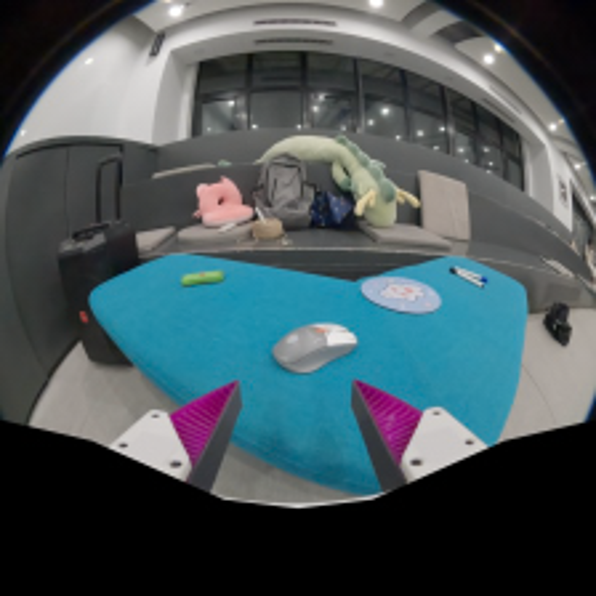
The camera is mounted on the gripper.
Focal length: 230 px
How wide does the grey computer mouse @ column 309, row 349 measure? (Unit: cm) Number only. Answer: 5.6
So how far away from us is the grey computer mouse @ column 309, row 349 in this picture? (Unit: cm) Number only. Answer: 30.4
